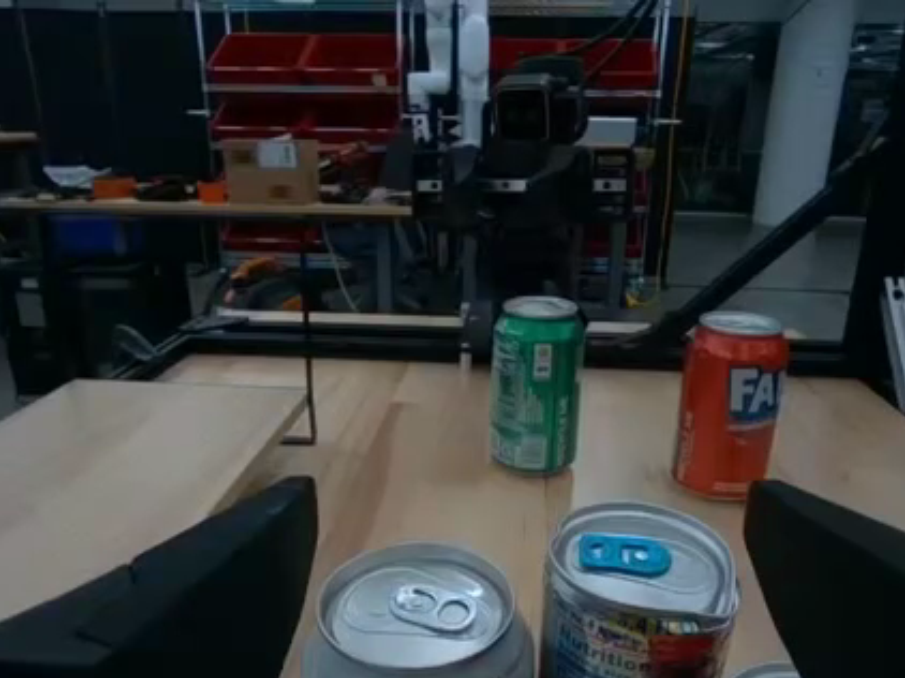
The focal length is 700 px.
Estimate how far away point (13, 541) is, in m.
0.34
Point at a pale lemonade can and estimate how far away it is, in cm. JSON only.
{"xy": [421, 670], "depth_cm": 17.2}
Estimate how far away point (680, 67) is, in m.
4.47
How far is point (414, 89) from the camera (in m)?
2.58
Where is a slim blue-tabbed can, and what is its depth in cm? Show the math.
Position in the image: (638, 631)
Opposite edges: (543, 634), (725, 645)
Size in pixels = √((725 - 543)² + (645 - 634)²) = 182 px
Actual size ≈ 4.8 cm
Depth = focal length × actual size / size in pixels = 700 × 4.8 / 182 = 18.5 cm
